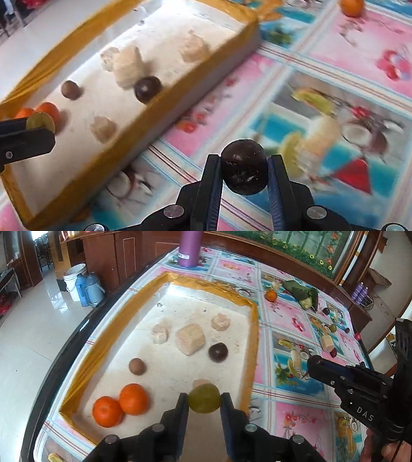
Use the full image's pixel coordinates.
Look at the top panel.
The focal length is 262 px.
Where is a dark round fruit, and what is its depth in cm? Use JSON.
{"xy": [244, 166], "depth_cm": 11.1}
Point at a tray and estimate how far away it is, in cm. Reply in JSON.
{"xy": [200, 74], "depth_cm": 21.6}
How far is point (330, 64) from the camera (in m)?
0.243
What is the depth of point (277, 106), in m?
0.220
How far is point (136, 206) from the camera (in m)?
0.174
